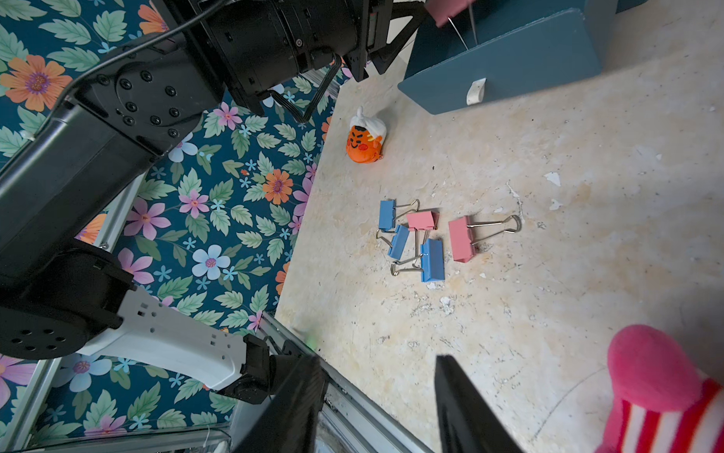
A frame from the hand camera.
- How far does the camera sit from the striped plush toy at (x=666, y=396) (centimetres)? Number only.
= 13.2
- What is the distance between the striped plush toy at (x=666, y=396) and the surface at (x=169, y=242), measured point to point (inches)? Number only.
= 33.8
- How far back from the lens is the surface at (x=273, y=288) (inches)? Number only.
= 33.3
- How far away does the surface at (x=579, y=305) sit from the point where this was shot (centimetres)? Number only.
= 22.1
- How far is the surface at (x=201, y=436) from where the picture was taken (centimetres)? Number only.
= 70.9
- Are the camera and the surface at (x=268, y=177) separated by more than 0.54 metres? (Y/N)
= Y.
